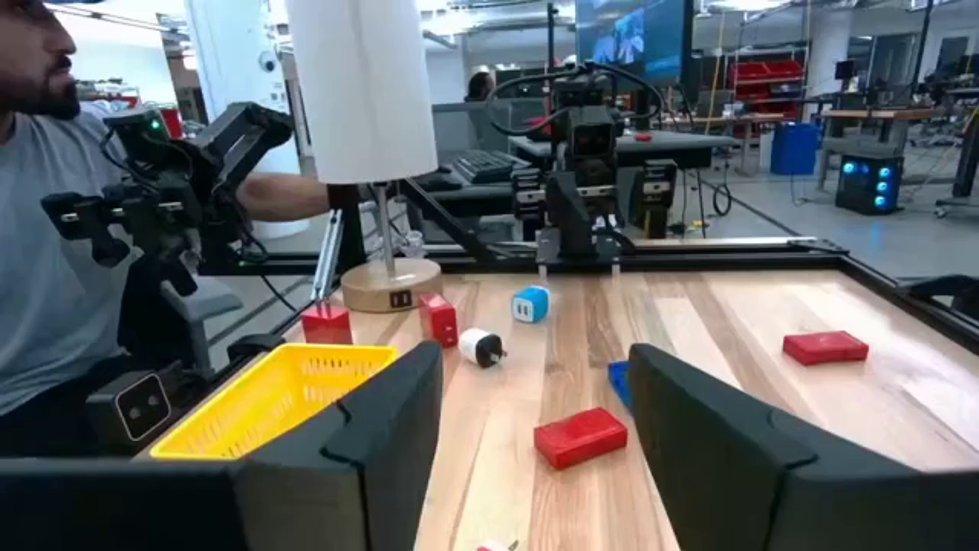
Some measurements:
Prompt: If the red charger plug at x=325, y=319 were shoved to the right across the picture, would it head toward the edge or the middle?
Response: the middle

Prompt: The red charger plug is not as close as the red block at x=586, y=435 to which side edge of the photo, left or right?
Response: right

